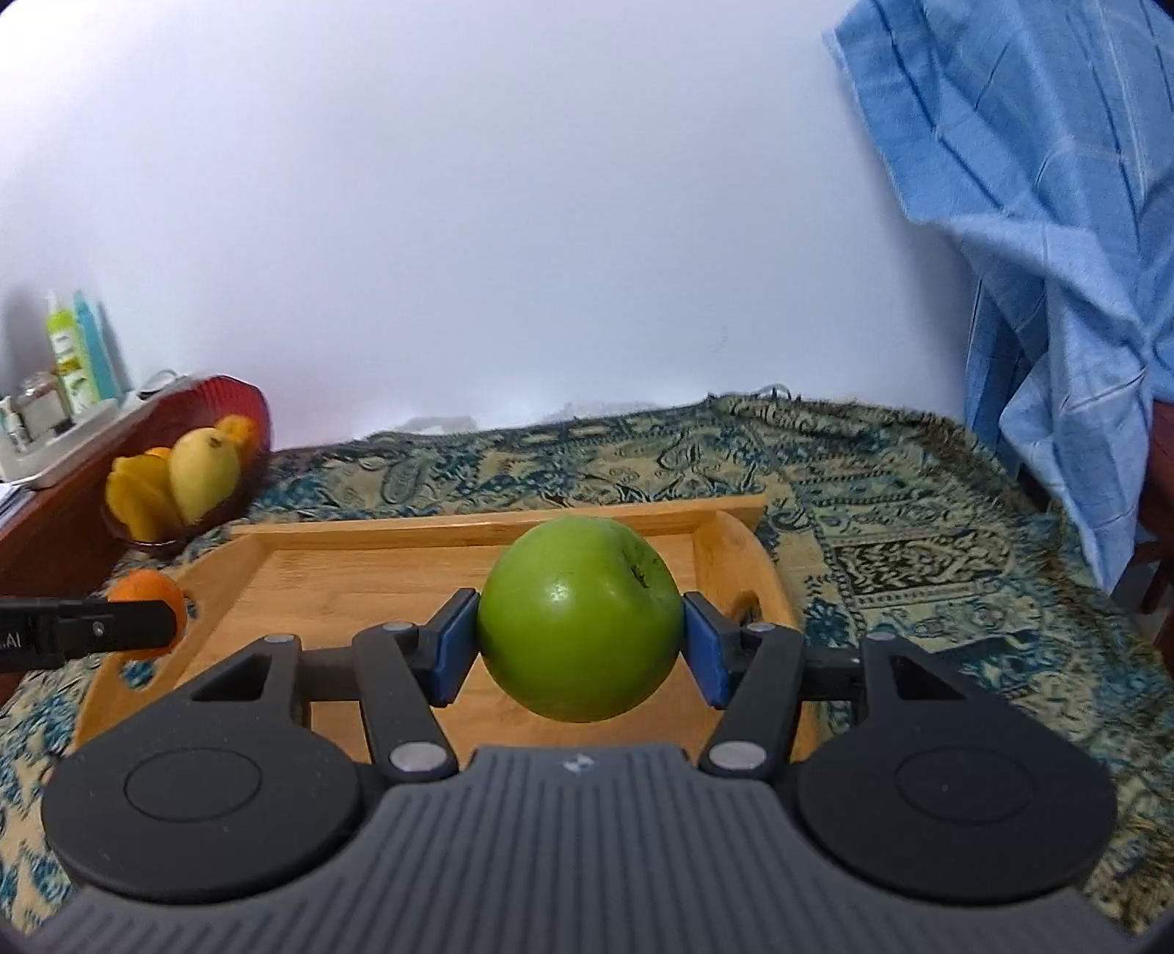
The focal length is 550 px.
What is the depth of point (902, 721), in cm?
5.7
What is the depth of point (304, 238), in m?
0.540
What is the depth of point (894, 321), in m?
0.522
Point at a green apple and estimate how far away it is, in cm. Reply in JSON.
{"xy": [579, 616], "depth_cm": 11.0}
